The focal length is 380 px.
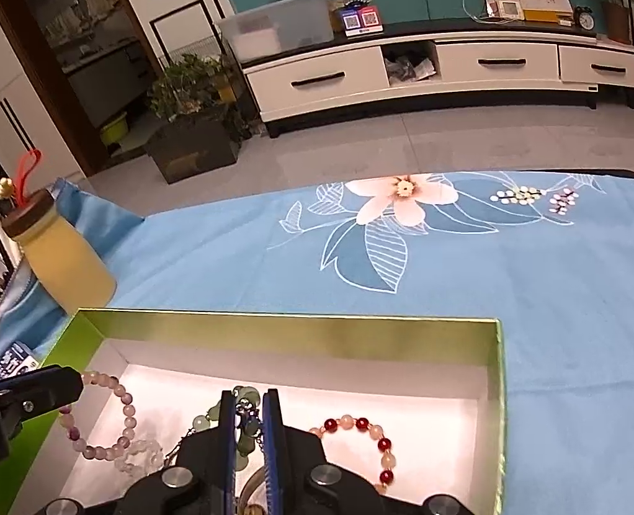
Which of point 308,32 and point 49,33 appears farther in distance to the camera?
point 49,33

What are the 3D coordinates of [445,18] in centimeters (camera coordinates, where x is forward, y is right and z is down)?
(155.2, 67.9, -118.5)

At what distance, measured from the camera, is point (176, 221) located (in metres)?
0.45

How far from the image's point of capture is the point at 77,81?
7.651 ft

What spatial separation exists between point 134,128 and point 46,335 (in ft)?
10.13

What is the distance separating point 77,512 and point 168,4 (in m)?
2.15

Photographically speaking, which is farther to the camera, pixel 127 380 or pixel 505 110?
pixel 505 110

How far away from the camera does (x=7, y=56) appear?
163.2 centimetres

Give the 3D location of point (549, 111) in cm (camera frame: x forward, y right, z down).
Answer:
(146.2, 111.4, -70.3)

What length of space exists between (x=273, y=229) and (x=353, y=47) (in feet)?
4.52

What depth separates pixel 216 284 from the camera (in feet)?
1.12

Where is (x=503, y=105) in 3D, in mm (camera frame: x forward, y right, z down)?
(1565, 906, -732)

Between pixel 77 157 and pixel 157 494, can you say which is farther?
pixel 77 157

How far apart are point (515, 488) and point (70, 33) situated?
448.4 cm

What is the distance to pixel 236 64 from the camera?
1.66 metres

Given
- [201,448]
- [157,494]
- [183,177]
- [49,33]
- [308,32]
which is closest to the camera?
[157,494]

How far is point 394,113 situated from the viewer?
5.485 feet

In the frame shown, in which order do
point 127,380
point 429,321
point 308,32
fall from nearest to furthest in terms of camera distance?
point 429,321 → point 127,380 → point 308,32

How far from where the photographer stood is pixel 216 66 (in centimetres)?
164.8

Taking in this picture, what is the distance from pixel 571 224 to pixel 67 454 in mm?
461

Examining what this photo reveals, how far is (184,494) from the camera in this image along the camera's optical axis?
0.07 metres

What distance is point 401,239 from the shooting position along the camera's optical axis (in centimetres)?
32.9

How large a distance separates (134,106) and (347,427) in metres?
3.65
